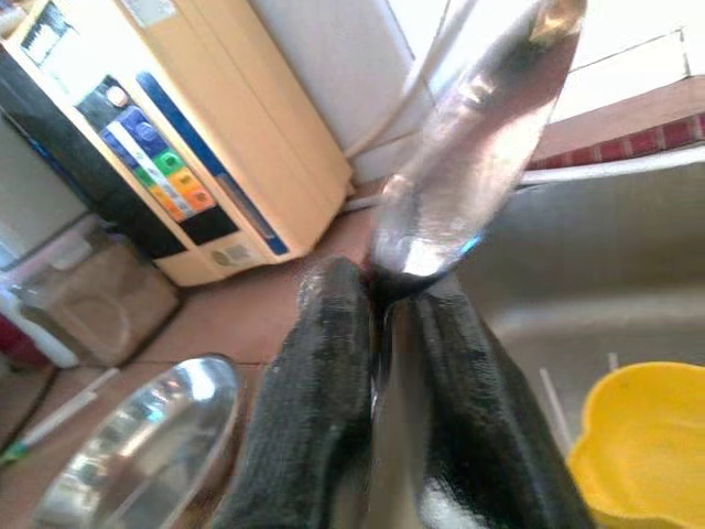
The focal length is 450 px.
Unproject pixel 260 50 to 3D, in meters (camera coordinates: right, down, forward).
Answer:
(-0.082, -0.190, 0.406)

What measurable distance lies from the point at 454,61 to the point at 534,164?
0.399 ft

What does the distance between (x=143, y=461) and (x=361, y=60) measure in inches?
15.31

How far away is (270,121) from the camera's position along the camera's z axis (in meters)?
0.393

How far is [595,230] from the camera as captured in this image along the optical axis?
33.1 cm

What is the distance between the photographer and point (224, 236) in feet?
1.366

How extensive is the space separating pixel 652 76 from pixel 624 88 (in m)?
0.019

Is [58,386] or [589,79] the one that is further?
[58,386]

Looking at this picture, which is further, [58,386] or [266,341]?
[58,386]

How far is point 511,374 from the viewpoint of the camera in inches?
2.46

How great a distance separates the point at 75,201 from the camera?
0.479 metres

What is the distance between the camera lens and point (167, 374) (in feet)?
1.076

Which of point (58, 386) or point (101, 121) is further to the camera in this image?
point (58, 386)

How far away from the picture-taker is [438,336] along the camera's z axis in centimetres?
6.7

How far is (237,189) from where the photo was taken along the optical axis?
14.67 inches

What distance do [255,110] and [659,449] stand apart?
379mm

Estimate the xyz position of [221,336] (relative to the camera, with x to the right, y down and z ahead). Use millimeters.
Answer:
(-119, 75, 412)
